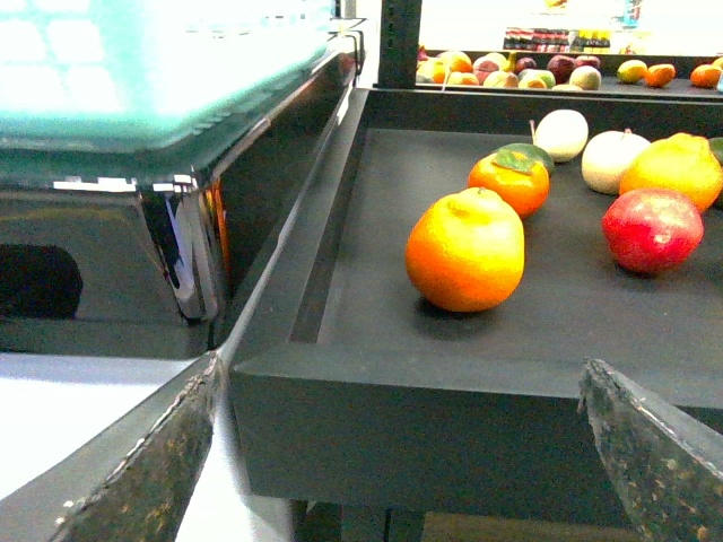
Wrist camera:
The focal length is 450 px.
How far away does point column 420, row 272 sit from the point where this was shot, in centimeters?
31.7
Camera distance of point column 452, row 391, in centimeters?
17.8
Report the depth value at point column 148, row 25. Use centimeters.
13.8
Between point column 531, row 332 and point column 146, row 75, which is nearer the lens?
point column 146, row 75
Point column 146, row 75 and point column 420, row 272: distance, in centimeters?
21.4
